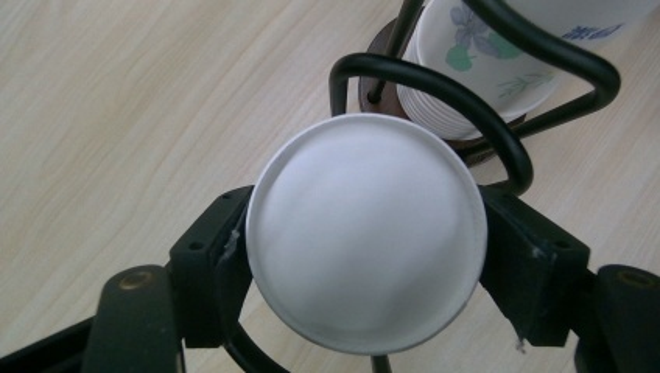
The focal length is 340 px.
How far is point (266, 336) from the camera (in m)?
0.211
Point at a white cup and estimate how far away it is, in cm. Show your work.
Pixel: (365, 224)
Endpoints: (281, 149), (451, 319)
Apparent span = √((451 - 281)² + (319 - 149)²) = 240 px
Real span ≈ 5.3 cm
Distance = focal length × real span / apparent span = 340 × 5.3 / 240 = 7.5 cm
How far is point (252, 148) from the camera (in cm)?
21.9
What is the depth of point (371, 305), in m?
0.073
